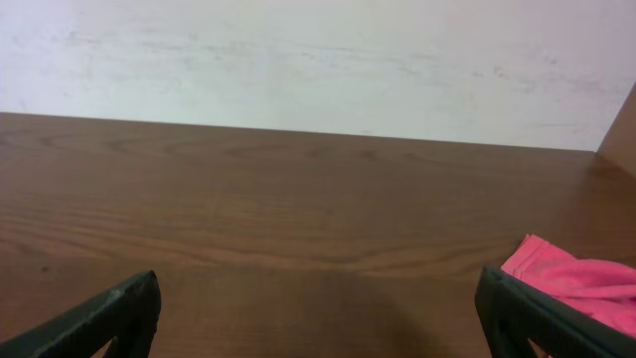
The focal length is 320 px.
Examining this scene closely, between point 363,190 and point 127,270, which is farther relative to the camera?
point 363,190

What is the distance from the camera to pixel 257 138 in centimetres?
56.9

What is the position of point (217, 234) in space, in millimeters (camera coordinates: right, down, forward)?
(-108, 62, 355)

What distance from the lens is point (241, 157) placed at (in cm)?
50.8

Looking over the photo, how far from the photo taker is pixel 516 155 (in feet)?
1.93

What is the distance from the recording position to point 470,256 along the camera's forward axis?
0.35 metres

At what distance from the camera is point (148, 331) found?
0.09 meters

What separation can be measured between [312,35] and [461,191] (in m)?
0.34

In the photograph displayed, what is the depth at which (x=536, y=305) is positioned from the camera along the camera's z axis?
0.07m

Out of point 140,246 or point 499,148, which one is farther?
point 499,148

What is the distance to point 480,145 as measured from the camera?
0.61 metres

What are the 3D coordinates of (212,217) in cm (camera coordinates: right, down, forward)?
(-12.1, 4.7, 37.9)

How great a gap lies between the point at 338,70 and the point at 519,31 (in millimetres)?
302

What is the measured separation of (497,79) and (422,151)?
18.0cm

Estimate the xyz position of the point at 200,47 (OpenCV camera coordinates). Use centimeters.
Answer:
(-19.2, -21.7, 53.5)

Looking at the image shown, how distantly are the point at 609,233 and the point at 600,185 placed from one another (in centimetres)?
14.9

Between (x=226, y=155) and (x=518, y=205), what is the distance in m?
0.44

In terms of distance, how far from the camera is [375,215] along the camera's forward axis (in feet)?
1.33

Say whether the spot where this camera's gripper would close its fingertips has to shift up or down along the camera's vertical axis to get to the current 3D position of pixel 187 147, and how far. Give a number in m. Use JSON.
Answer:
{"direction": "up", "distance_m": 0.084}

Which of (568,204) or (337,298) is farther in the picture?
(568,204)

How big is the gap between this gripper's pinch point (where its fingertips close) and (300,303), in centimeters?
20.8

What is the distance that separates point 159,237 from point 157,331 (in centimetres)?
11.6

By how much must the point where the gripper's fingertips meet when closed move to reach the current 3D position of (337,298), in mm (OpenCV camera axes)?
(21, 76, 199)

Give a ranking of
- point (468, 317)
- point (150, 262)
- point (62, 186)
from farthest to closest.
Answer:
point (62, 186) > point (150, 262) > point (468, 317)

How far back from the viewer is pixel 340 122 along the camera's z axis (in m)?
0.60

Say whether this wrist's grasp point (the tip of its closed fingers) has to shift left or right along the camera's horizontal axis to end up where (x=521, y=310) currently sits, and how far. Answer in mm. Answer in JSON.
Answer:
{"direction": "right", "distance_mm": 49}

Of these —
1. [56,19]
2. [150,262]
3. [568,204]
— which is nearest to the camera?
[150,262]
